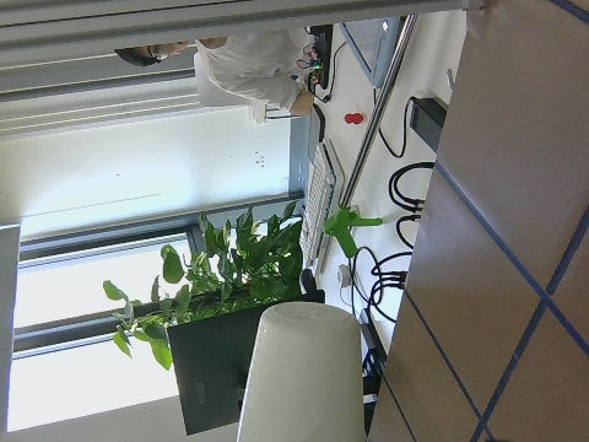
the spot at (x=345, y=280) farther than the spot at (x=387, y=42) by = 472 mm
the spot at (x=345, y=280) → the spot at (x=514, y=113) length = 852 mm
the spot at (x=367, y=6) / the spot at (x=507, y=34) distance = 140 mm
